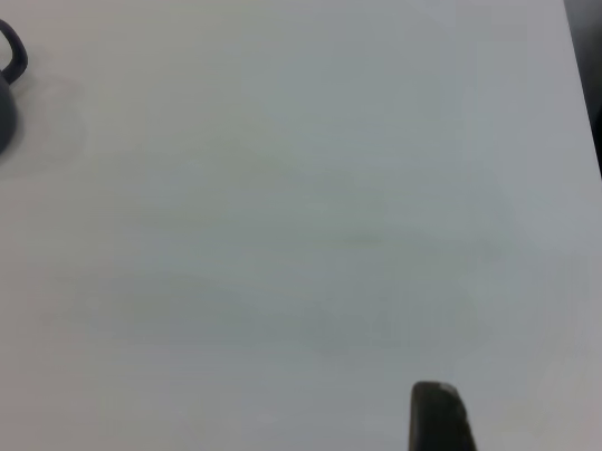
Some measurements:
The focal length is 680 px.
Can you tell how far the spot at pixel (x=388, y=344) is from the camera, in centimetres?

49.4

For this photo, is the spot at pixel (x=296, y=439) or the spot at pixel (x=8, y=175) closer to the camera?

spot at pixel (x=296, y=439)

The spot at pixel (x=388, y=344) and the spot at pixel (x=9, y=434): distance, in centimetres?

26.3

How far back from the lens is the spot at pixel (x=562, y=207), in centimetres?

56.7

